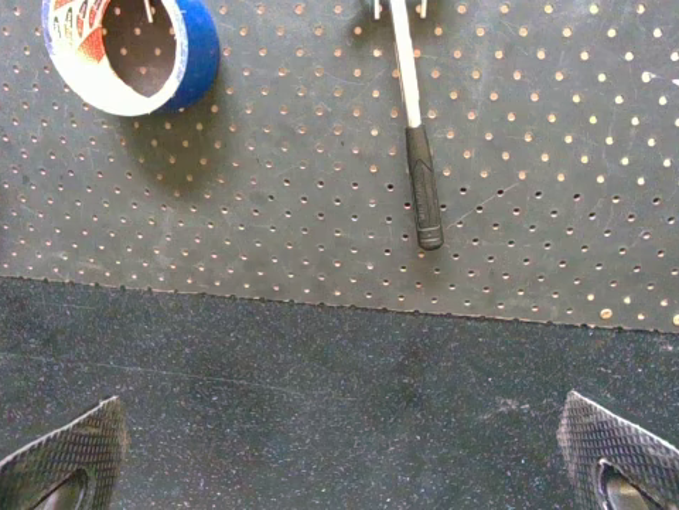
point (95, 180) distance from lens ... 37.6 cm
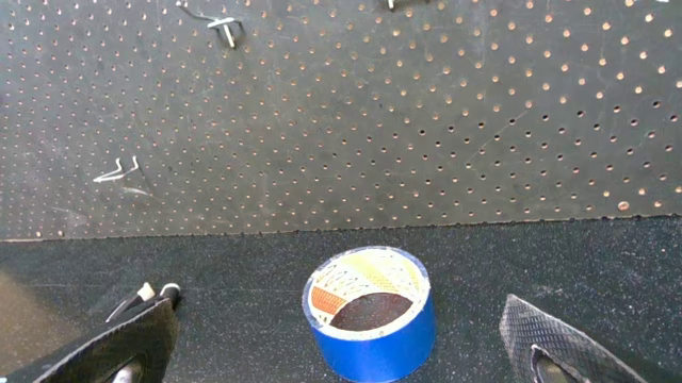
point (276, 168) distance from lens ... 38.7 cm
